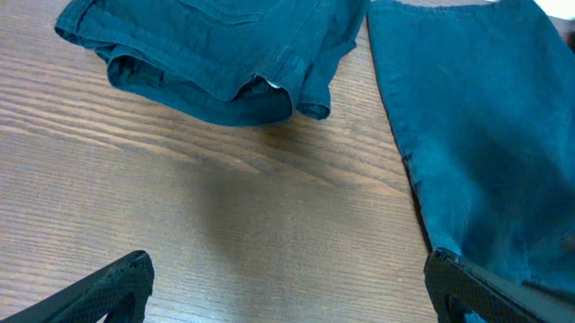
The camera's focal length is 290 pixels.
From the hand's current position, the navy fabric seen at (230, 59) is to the left.
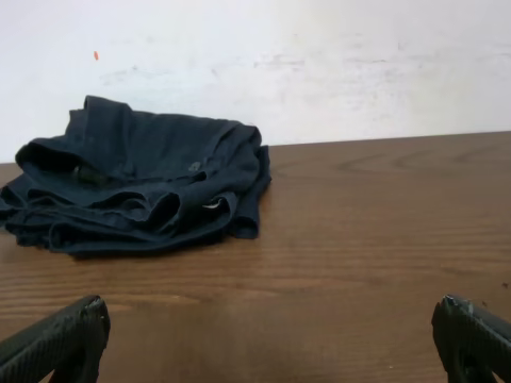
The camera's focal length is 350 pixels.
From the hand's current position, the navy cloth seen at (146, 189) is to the left.
